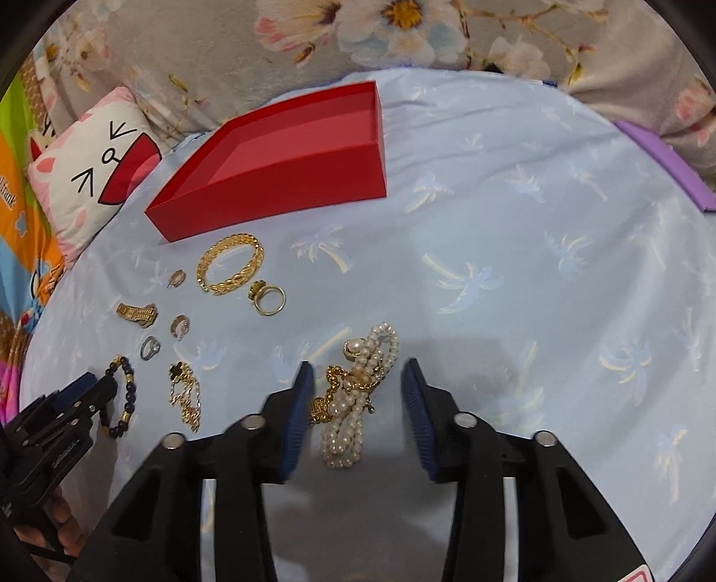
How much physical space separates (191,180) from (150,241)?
0.092 metres

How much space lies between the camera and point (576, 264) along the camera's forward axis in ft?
0.456

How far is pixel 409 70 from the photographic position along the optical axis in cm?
33.5

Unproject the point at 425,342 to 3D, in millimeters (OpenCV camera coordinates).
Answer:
(32, 20, 134)

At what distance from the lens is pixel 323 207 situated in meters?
0.216

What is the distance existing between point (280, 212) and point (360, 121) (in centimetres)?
20.2

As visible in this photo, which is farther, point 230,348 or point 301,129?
point 301,129

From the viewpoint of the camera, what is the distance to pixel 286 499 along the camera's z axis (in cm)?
10.0

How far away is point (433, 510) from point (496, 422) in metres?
0.047

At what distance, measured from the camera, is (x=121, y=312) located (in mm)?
199

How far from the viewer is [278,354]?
0.481ft

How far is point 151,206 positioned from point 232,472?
288 millimetres

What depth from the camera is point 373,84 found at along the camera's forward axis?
0.943 ft

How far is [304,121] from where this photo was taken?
35.1cm

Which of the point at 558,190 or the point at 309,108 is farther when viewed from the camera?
the point at 309,108

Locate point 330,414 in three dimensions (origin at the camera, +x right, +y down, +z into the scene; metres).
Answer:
(-0.014, 0.053, 0.122)
